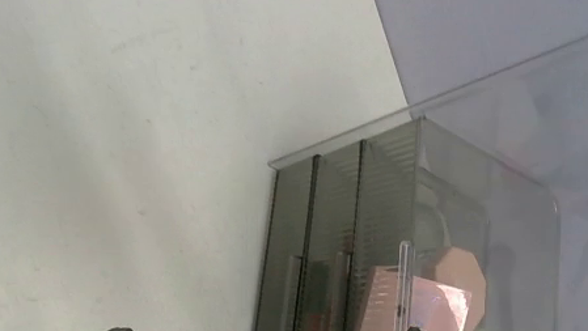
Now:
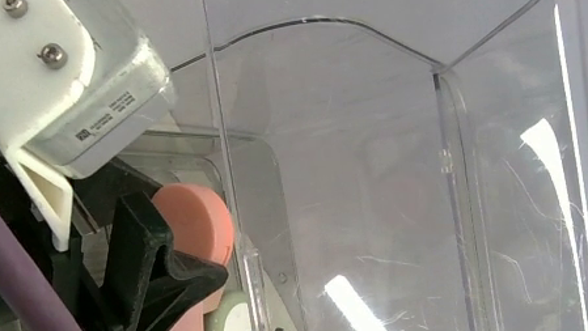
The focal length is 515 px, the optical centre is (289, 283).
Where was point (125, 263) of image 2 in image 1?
moved
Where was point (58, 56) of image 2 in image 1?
moved
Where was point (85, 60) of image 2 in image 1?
moved
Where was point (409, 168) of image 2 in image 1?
out of view
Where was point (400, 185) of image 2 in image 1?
out of view
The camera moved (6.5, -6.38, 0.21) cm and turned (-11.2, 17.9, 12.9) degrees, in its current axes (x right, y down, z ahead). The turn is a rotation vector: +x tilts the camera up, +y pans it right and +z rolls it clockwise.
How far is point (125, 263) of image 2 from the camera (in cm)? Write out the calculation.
Match in image 1: it moved, so can't triangulate
Depth by eye ≈ 18.1 cm
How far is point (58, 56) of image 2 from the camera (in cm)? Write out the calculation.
Match in image 1: it moved, so can't triangulate
Depth by eye ≈ 12.4 cm
